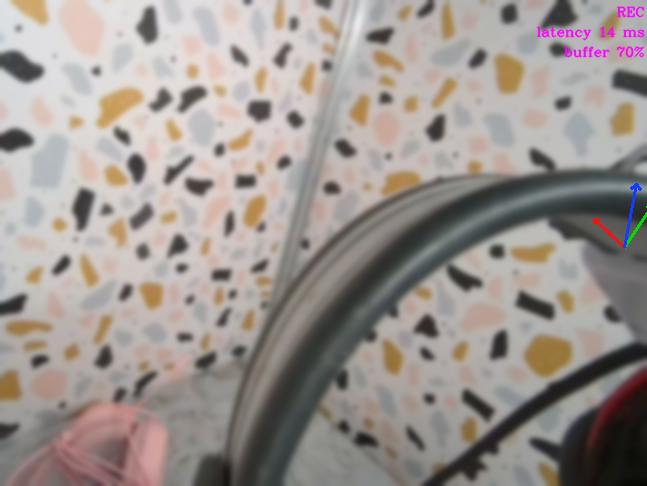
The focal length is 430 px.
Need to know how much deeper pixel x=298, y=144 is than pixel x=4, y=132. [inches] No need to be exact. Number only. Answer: 17
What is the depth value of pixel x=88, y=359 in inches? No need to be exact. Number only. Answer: 26
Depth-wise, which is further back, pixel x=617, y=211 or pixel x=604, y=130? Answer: pixel x=604, y=130
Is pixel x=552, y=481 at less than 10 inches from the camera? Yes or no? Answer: No.
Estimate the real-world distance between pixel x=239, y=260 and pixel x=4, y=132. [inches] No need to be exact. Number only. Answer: 19
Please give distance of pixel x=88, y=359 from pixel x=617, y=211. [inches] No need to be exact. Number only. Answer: 30
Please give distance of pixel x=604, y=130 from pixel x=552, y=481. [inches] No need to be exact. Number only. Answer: 20
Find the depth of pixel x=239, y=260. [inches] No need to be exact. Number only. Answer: 34
